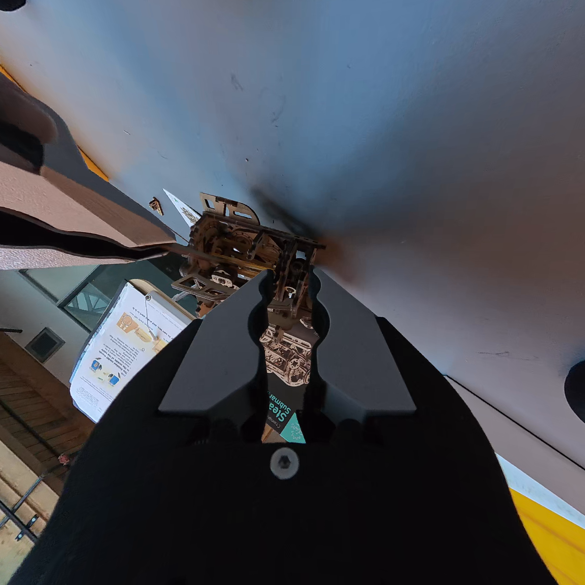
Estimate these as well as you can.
Operator: Verify: the surface at (135, 268) has smaller depth from the camera than the surface at (346, 383).
Options: No | Yes
Robot: No
Operator: What's the extra depth of the surface at (578, 336) beyond the surface at (91, 546)?
Options: 1.5 inches | 3.5 inches | 2.3 inches
Robot: 2.3 inches
Operator: What's the camera depth reading for the surface at (148, 39)?
Options: 4.4 inches | 7.5 inches
Robot: 4.4 inches
Operator: Tell me how far into the scene the surface at (0, 323) sits, measured from the camera.
Options: 290.4 inches | 150.5 inches | 560.4 inches | 1081.4 inches
Robot: 150.5 inches
Operator: Distance from the surface at (135, 268) to the surface at (91, 546)?
Options: 206.4 inches | 823.4 inches | 412.3 inches | 103.4 inches
Robot: 206.4 inches
Operator: depth of the surface at (40, 408)
Options: 132.2 inches | 39.9 inches | 72.6 inches | 21.9 inches
Robot: 132.2 inches
Operator: Distance of the surface at (40, 408) relative to the surface at (578, 336)?
Options: 199.9 inches | 295.2 inches | 436.1 inches
Robot: 199.9 inches
